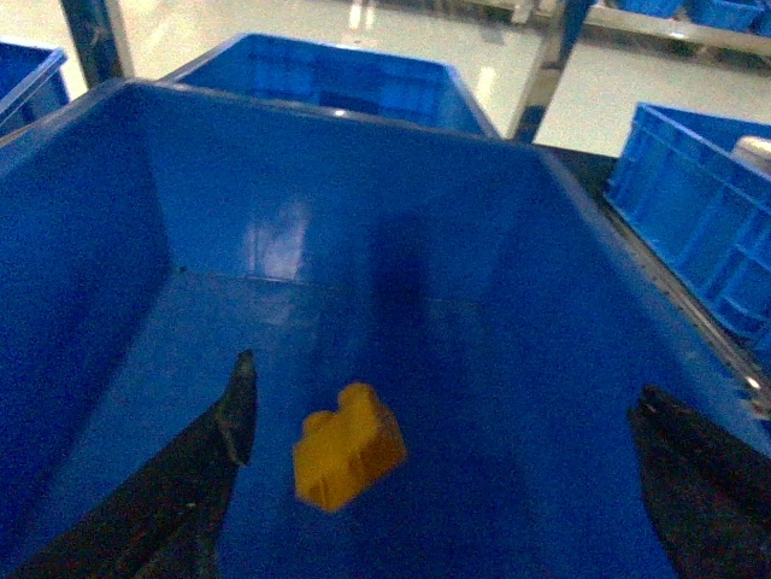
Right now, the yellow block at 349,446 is 185 millimeters from the gripper tips.
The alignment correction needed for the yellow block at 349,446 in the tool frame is 34 millimeters left and 140 millimeters down.
